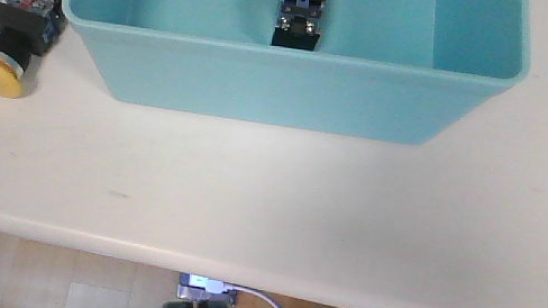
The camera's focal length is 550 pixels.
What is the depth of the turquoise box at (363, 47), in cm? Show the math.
Actual size ≈ 22.9 cm
Endpoints: (88, 47), (528, 47)
Size in the image = 528 − 88 = 440 px
Depth = focal length × actual size ÷ size in the image = 550 × 22.9 ÷ 440 = 28.6 cm
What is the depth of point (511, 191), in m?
0.369
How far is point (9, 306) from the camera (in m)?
1.146
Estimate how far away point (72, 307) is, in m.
1.148
